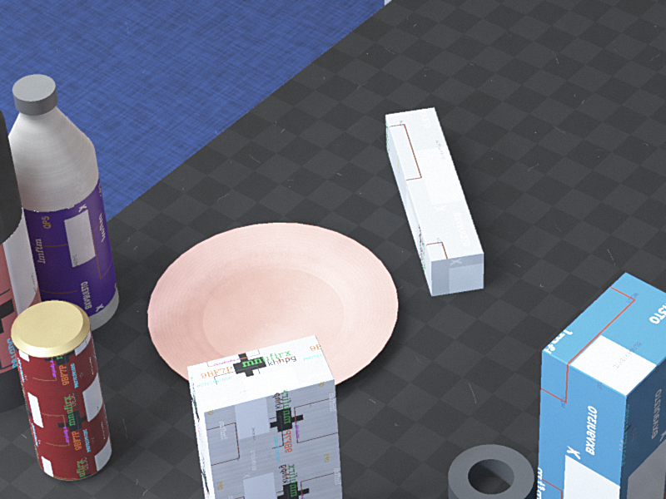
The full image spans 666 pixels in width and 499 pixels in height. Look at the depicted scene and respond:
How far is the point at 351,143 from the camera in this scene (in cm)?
173.5

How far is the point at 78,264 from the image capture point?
154.0 centimetres

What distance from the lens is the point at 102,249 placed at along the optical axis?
5.097 ft

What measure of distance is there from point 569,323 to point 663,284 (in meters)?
0.085

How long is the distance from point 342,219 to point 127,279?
7.02 inches

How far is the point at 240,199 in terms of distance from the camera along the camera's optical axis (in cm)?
169.0

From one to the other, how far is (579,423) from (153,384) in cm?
35.8

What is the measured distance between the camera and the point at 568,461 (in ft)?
4.479

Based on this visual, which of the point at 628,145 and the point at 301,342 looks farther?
the point at 628,145

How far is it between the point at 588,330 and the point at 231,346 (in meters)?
0.337

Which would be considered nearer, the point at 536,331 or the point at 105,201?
the point at 536,331

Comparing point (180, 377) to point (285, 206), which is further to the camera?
point (285, 206)

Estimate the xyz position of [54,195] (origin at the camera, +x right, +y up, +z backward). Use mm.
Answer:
(-198, 39, -1490)

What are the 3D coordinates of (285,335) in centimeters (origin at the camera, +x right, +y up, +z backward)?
(-3.5, -6.5, -157.0)

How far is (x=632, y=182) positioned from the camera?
1.683m

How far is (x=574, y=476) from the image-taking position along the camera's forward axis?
4.492 ft

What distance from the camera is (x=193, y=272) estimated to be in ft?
5.294

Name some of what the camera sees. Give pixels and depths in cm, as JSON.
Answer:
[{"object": "bottle", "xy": [62, 203], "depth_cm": 149.6}, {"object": "plate", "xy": [273, 298], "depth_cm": 160.0}]
